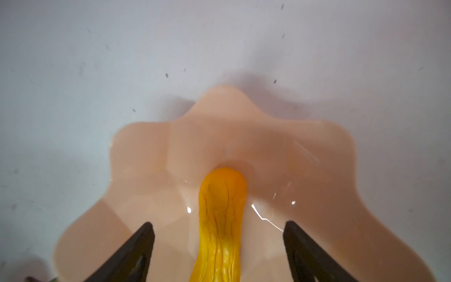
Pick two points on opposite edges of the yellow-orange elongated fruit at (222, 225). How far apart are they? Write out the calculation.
True span: about 3.7 cm
Edge pixels: (199, 224), (241, 227)
Apparent span = sqrt((241 - 199)^2 + (227 - 224)^2) = 42 px
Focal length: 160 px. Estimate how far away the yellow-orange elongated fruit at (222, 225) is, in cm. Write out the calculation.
Distance from the camera = focal length * true span / apparent span = 160 * 3.7 / 42 = 14.1 cm
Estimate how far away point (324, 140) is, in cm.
12.4
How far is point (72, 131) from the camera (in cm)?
22.6
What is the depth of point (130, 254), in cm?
7.0
